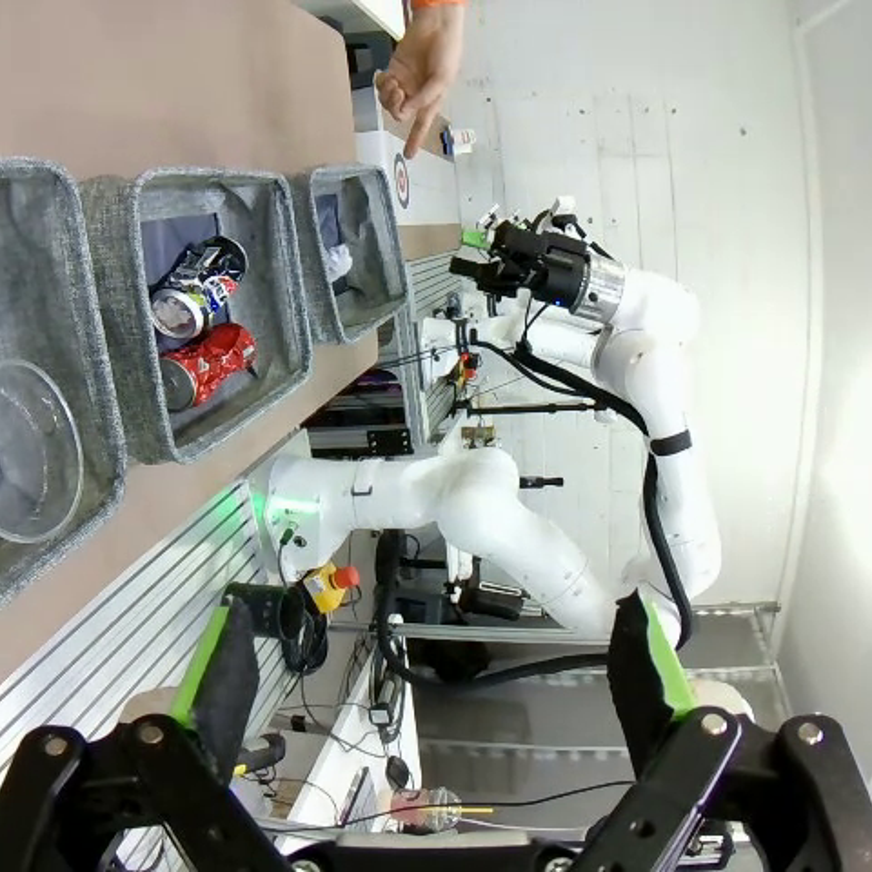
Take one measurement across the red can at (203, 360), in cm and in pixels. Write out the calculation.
True span ≈ 4.4 cm
Edges: (194, 343), (218, 386)
Span in the image = √((218 - 194)² + (386 - 343)²) = 49 px
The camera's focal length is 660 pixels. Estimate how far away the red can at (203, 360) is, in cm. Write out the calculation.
Depth = focal length · true span / span in the image = 660 · 4.4 / 49 = 59.3 cm
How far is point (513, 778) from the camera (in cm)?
300.2
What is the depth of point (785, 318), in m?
3.34
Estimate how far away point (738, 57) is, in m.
2.96
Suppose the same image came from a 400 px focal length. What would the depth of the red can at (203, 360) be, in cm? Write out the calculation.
Depth = focal length · true span / span in the image = 400 · 4.4 / 49 = 35.9 cm
